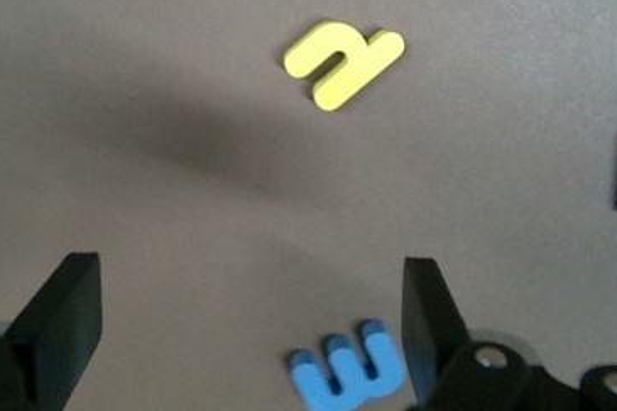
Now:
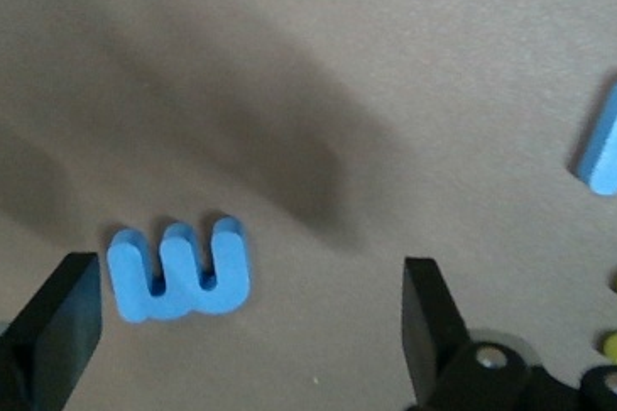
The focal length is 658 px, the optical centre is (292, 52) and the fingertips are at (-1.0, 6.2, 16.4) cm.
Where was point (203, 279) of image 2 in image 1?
[367, 372]
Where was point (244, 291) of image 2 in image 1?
[400, 373]
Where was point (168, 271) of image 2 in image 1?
[339, 374]
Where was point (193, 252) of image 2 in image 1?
[354, 354]
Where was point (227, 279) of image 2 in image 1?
[385, 368]
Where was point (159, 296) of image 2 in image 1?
[339, 394]
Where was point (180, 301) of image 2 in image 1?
[355, 394]
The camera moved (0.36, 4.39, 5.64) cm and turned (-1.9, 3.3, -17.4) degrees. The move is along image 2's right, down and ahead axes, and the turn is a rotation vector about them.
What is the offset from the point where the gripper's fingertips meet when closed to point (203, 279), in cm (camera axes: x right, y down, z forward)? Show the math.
Same point in image 1: (367, 372)
Lens distortion: small
Corrected for the turn = (367, 372) rotated by (1.9, -3.3, 17.4) degrees = (234, 347)
Shift in y = 347 − 279 = 68 px
Pixels from centre = 347 − 52 = 295 px
Depth = (focal length × move down − pixels from centre × move ahead) / shift = (658 × 4.39 − 295 × 5.64) / 68 = (2888.62 − 1663.8) / 68 = 1224.82 / 68 = 18.0 cm
Right of the camera = (x − centre x) × depth / focal length = (203 − 292) × 18.0 / 658 = -2.4 cm
Down from the camera = (y − centre y) × depth / focal length = (279 − 52) × 18.0 / 658 = 6.2 cm
From the fingertips = (right, down, depth) − fingertips = (-2.4, 6.2, 18.0) − (-1.0, 6.2, 16.4) = (-1.4, 0.0, 1.6) cm
Would closing now pinch that exact spot? no
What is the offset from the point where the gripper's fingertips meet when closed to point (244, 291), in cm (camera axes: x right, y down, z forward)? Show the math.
Same point in image 1: (400, 373)
Lens distortion: small
Corrected for the turn = (400, 373) rotated by (1.9, -3.3, 17.4) degrees = (265, 357)
Shift in y = 357 − 291 = 66 px
Pixels from centre = 357 − 52 = 305 px
Depth = (focal length × move down − pixels from centre × move ahead) / shift = (658 × 4.39 − 305 × 5.64) / 66 = (2888.62 − 1720.2) / 66 = 1168.42 / 66 = 17.7 cm
Right of the camera = (x − centre x) × depth / focal length = (244 − 292) × 17.7 / 658 = -1.3 cm
Down from the camera = (y − centre y) × depth / focal length = (291 − 52) × 17.7 / 658 = 6.4 cm
From the fingertips = (right, down, depth) − fingertips = (-1.3, 6.4, 17.7) − (-1.0, 6.2, 16.4) = (-0.3, 0.2, 1.3) cm
Would closing now pinch that exact spot? maybe
